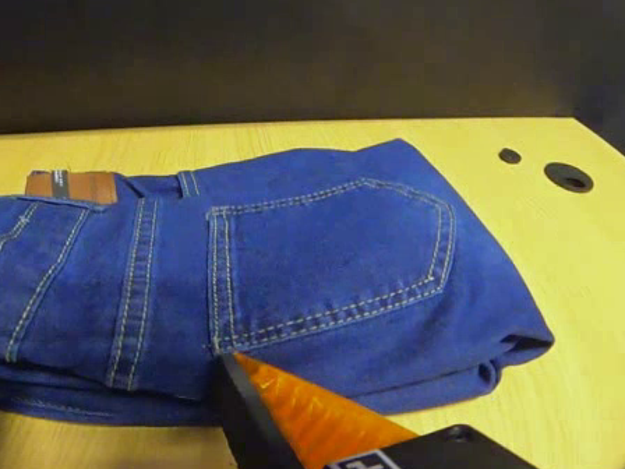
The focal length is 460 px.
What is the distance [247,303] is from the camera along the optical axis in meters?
0.196

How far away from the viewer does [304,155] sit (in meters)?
0.311

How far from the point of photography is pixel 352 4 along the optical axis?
0.350 metres

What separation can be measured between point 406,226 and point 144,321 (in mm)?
139

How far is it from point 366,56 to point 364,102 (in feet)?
0.192

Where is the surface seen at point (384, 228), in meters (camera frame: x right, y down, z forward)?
(0.038, -0.003, 0.233)

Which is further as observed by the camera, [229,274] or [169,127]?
[169,127]

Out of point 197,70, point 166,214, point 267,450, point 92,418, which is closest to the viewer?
point 267,450

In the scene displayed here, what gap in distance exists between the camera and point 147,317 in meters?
0.182

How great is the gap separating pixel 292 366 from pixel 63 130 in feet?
1.227

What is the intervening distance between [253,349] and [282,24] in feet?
1.005

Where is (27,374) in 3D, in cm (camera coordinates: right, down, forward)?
(-11.3, 7.4, 15.6)

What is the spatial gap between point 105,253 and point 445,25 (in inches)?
15.02

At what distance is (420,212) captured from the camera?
0.798 ft

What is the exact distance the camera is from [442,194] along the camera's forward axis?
0.268m

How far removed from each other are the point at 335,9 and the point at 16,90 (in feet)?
1.044

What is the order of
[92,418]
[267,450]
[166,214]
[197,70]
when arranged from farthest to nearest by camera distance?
[197,70] > [166,214] > [92,418] > [267,450]

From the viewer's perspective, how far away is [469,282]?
21.1cm

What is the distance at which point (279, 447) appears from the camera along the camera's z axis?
0.104 meters

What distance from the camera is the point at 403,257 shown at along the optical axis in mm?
216

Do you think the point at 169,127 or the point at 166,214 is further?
the point at 169,127

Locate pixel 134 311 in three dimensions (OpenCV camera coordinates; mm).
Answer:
(-75, 40, 182)
